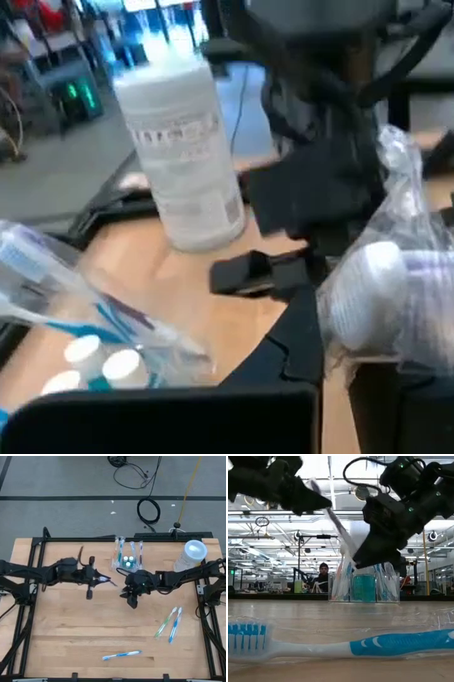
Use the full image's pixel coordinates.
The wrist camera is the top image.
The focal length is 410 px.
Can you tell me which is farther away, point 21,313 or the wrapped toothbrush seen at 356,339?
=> point 21,313
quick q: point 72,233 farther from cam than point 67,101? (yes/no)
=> no
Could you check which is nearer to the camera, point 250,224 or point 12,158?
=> point 250,224
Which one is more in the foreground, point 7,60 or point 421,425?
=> point 421,425
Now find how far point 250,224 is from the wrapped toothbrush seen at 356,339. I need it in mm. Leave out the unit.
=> 484
